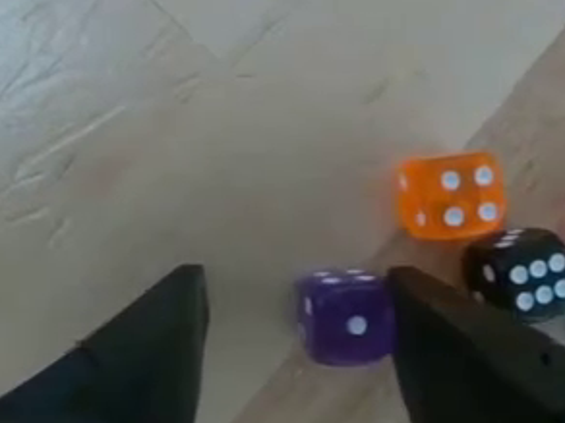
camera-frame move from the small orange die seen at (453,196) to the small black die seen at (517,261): 0.012 m to the right, 0.011 m down and 0.003 m forward
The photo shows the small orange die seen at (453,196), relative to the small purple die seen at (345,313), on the right.
